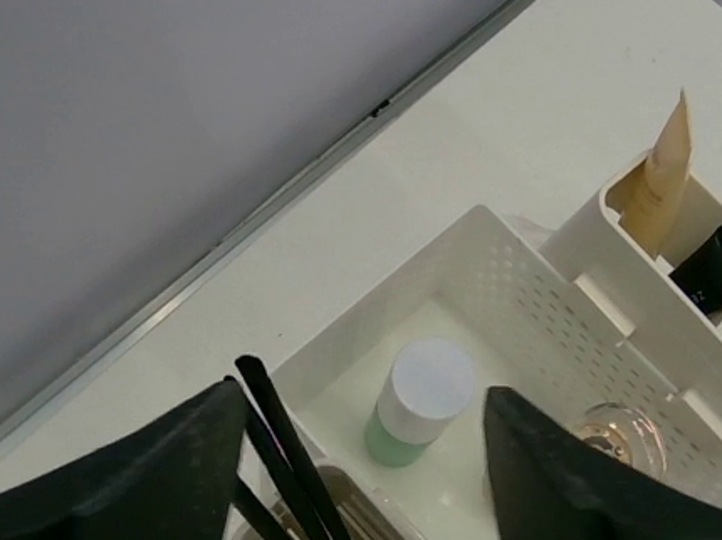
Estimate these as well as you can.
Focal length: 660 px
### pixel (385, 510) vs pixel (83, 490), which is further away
Pixel (385, 510) is more distant.

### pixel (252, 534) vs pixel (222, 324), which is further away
Pixel (222, 324) is more distant.

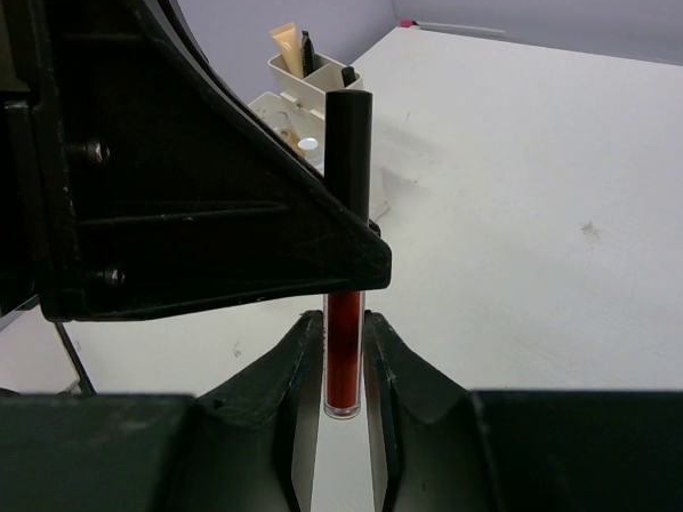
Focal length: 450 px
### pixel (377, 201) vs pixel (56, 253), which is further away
Pixel (377, 201) is more distant.

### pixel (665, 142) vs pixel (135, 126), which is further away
Pixel (665, 142) is more distant.

